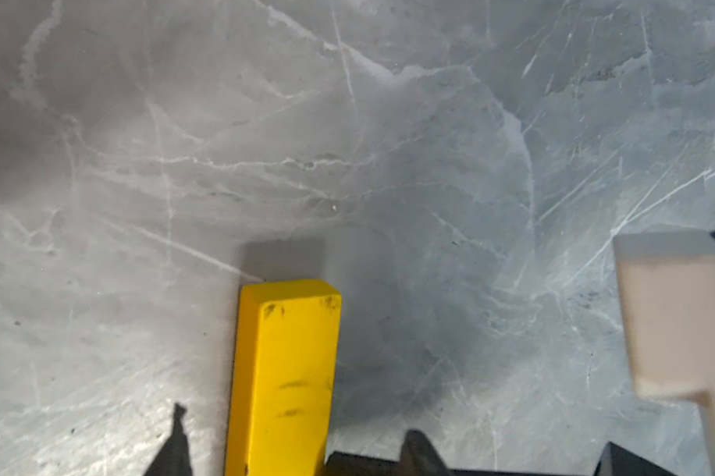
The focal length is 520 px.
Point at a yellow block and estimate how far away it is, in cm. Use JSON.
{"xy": [287, 314], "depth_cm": 15.6}
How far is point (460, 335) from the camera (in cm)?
21.6
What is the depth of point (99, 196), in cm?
13.9
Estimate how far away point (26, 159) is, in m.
0.129
